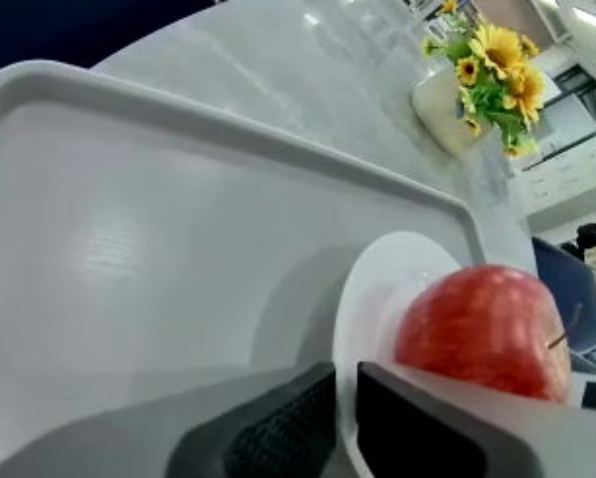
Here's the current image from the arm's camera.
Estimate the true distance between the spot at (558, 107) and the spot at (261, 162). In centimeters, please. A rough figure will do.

~591 cm

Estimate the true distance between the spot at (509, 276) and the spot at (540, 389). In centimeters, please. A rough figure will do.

~5 cm

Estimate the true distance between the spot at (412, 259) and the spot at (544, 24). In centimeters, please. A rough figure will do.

~695 cm

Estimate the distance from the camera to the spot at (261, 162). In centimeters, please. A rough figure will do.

~16 cm

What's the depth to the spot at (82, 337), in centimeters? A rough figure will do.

~10 cm

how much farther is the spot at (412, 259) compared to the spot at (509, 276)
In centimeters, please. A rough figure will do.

~4 cm

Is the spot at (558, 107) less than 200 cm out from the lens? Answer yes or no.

no

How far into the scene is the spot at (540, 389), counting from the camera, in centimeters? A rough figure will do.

~9 cm

